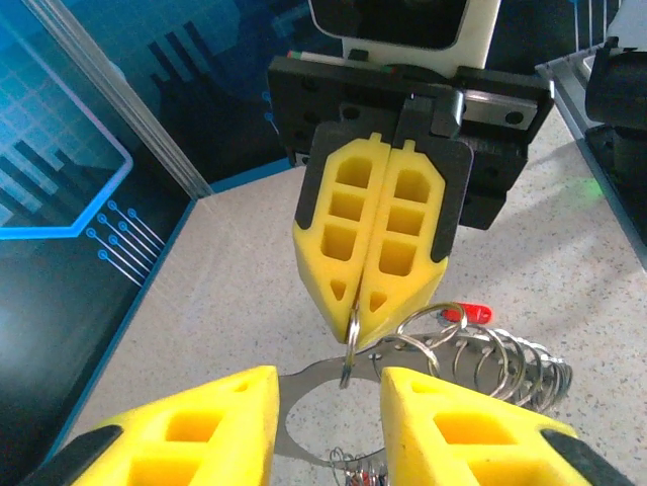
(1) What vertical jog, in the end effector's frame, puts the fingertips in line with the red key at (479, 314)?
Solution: It's 16.7 centimeters down in the gripper's frame.
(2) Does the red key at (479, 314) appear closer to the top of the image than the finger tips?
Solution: Yes.
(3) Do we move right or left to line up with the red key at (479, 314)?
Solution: That's right.
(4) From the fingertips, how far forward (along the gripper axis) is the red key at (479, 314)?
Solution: It's 24.9 centimeters.
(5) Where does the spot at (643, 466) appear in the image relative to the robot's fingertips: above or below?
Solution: In the image, the spot at (643, 466) is below the robot's fingertips.
